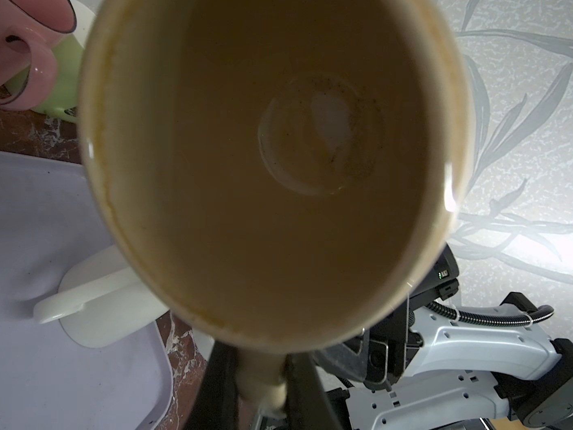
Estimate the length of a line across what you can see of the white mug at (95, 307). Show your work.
Actual size ~ 7.6 cm
Edges: (66, 272), (121, 338)
Size in pixels = sqrt((121 - 66)**2 + (338 - 272)**2) = 86 px
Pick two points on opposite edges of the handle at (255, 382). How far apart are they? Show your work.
Actual size ~ 1.2 cm
Edges: (235, 380), (286, 385)
Size in pixels = sqrt((286 - 235)**2 + (385 - 380)**2) = 51 px
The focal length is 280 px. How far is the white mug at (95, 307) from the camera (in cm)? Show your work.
Depth = focal length * actual size / size in pixels = 280 * 7.6 / 86 = 24.7 cm
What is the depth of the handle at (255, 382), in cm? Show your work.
Depth = focal length * actual size / size in pixels = 280 * 1.2 / 51 = 6.6 cm
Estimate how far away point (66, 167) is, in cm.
30.4
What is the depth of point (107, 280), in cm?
21.8
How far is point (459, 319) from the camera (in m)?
0.30
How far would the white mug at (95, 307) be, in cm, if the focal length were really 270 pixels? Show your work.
Depth = focal length * actual size / size in pixels = 270 * 7.6 / 86 = 23.9 cm
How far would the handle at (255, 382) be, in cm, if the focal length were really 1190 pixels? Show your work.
Depth = focal length * actual size / size in pixels = 1190 * 1.2 / 51 = 28.0 cm
